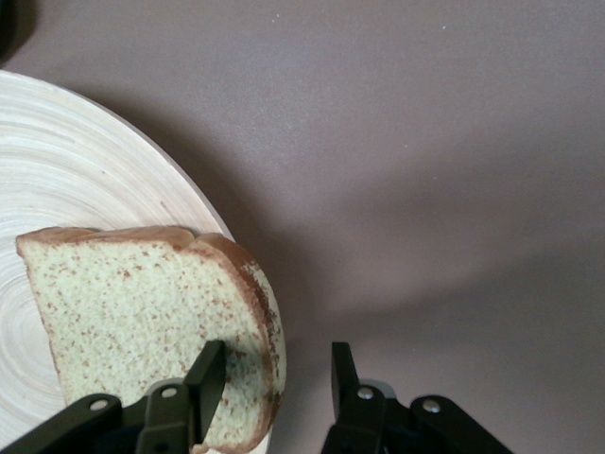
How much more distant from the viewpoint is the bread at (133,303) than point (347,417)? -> By about 6.7 centimetres.
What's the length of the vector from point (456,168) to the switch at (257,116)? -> I can't find the switch in this picture.
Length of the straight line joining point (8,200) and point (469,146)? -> About 24.7 centimetres, straight-line.
